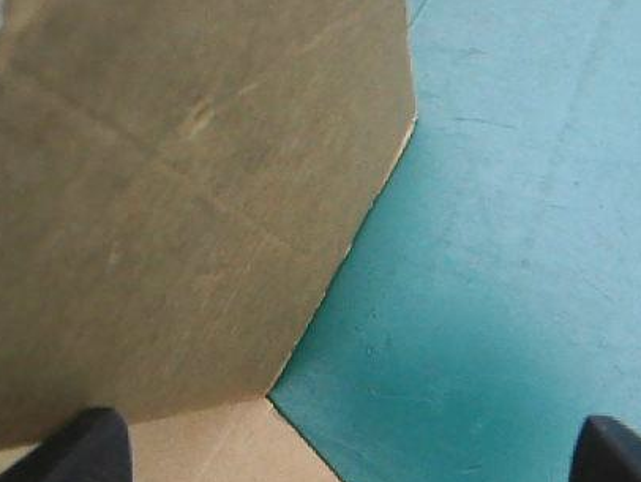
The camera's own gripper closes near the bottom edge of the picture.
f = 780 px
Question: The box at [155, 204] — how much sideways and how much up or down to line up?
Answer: Left: 2.6 cm, then up: 4.4 cm.

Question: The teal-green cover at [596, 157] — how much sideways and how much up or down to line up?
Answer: Right: 7.5 cm, then up: 2.0 cm.

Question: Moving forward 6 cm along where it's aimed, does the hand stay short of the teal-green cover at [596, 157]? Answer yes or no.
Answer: Yes.

